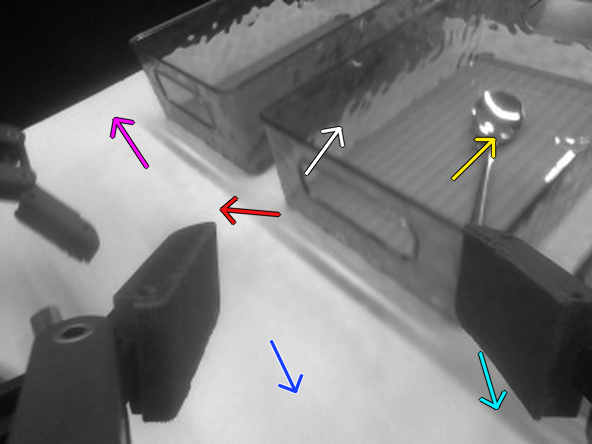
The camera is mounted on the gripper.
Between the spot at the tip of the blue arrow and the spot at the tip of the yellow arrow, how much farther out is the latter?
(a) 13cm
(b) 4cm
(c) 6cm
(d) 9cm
d
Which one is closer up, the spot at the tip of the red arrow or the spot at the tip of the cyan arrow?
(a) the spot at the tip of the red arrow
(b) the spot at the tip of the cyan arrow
b
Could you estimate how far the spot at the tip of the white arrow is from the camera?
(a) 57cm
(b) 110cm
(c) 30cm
c
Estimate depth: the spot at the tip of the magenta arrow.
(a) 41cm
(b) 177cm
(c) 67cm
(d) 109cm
a
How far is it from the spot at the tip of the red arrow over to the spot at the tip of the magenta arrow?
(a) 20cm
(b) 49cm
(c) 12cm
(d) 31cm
a
